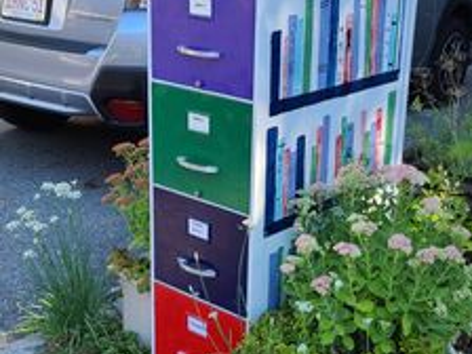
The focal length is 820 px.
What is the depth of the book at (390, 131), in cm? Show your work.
Edge pixels: (392, 91), (387, 164)
Actual size ≈ 28.0 cm
Apparent size = √((392 - 387)² + (164 - 91)²) = 73 px
Distance from the camera = focal length × actual size / apparent size = 820 × 28.0 / 73 = 314.5 cm
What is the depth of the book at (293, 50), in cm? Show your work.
Edge pixels: (293, 15), (291, 95)
Actual size ≈ 24.1 cm
Apparent size = √((293 - 291)² + (95 - 15)²) = 80 px
Distance from the camera = focal length × actual size / apparent size = 820 × 24.1 / 80 = 247.0 cm
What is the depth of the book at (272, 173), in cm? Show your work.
Edge pixels: (272, 127), (268, 232)
Actual size ≈ 31.7 cm
Apparent size = √((272 - 268)² + (232 - 127)²) = 105 px
Distance from the camera = focal length × actual size / apparent size = 820 × 31.7 / 105 = 247.6 cm
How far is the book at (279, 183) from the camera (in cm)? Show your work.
Edge pixels: (280, 137), (278, 220)
Actual size ≈ 25.7 cm
Apparent size = √((280 - 278)² + (220 - 137)²) = 83 px
Distance from the camera = focal length × actual size / apparent size = 820 × 25.7 / 83 = 253.9 cm
